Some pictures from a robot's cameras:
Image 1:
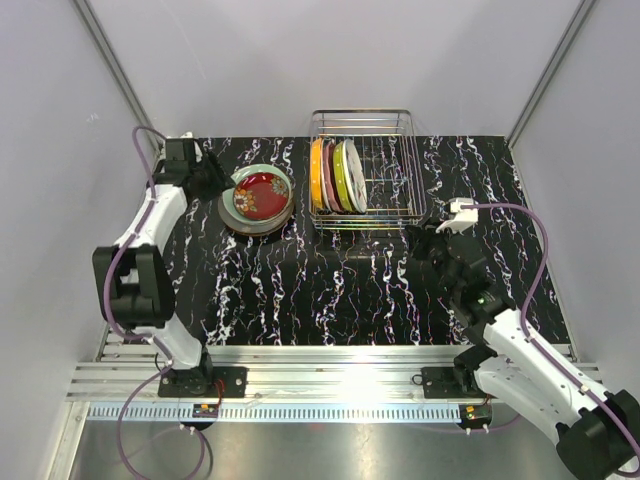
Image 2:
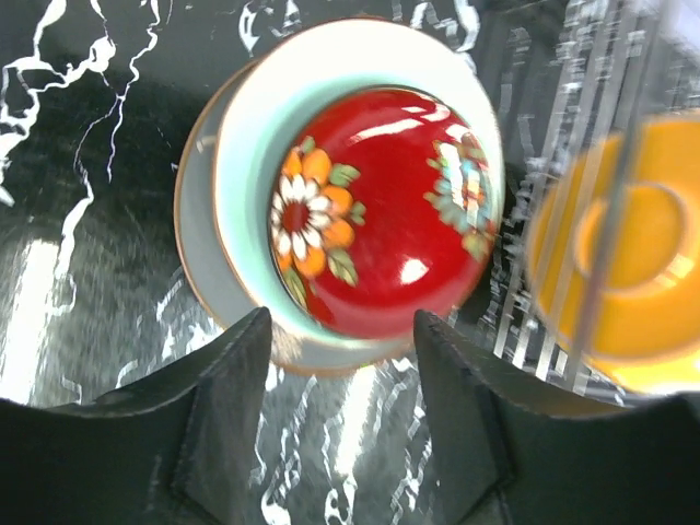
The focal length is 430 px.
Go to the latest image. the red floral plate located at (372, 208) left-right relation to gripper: right
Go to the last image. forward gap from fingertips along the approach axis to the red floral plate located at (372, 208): 12.2 cm
